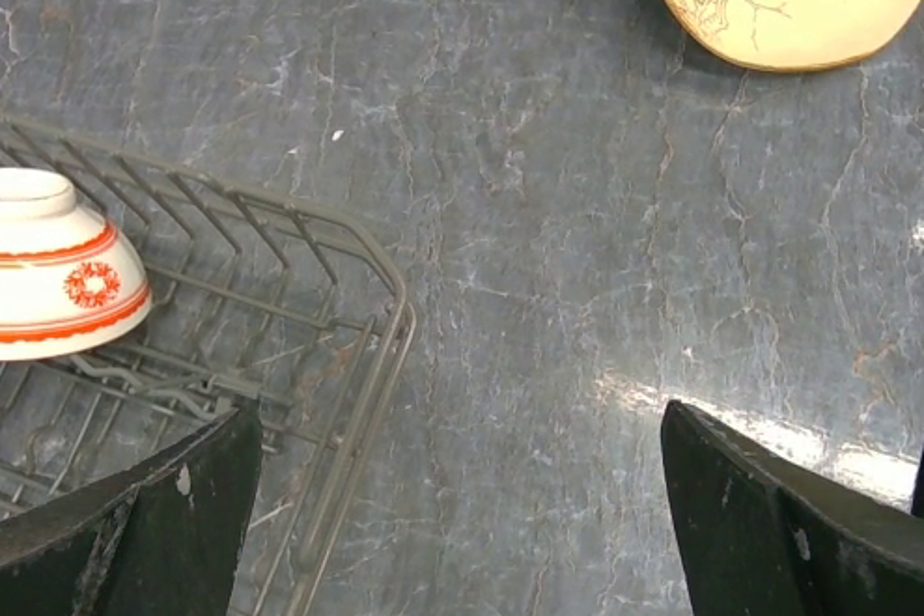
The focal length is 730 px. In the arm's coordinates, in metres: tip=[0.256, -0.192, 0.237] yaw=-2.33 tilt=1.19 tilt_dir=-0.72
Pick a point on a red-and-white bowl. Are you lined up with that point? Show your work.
Red-and-white bowl: pixel (12, 273)
Spot straight below the gripper: (510, 507)
Gap right in the picture ~ -0.204 m
Gap up in the picture ~ 0.090 m
Picture right, in the arm's axes = (cos(yaw), sin(yaw)) = (cos(-2.33), sin(-2.33)) = (-0.688, -0.725)
Picture up, in the arm's axes = (-sin(yaw), cos(yaw)) = (0.725, -0.688)
Move = gap right * picture right + gap up * picture up = -0.204 * (-0.688, -0.725) + 0.090 * (0.725, -0.688) = (0.206, 0.086) m
Target = tip + move = (0.256, -0.192) + (0.206, 0.086) = (0.462, -0.106) m
Length of the move = sqrt(0.206**2 + 0.086**2) = 0.223 m
Lined up (within 0.02 m)? 0.223 >= 0.02, so no
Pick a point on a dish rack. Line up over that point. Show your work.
Dish rack: pixel (280, 312)
Spot straight below the gripper: (510, 507)
Gap right in the picture ~ -0.120 m
Gap up in the picture ~ 0.102 m
Picture right, in the arm's axes = (cos(yaw), sin(yaw)) = (cos(-2.33), sin(-2.33)) = (-0.688, -0.725)
Picture up, in the arm's axes = (-sin(yaw), cos(yaw)) = (0.725, -0.688)
Move = gap right * picture right + gap up * picture up = -0.120 * (-0.688, -0.725) + 0.102 * (0.725, -0.688) = (0.157, 0.017) m
Target = tip + move = (0.256, -0.192) + (0.157, 0.017) = (0.413, -0.175) m
Length of the move = sqrt(0.157**2 + 0.017**2) = 0.158 m
Lined up already (within 0.02 m)? 0.158 >= 0.02, so no
